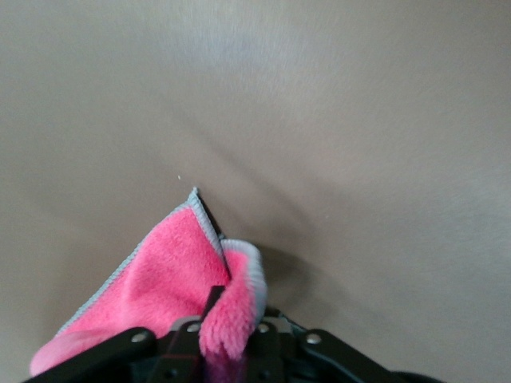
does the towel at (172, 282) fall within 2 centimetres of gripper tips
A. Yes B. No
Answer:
B
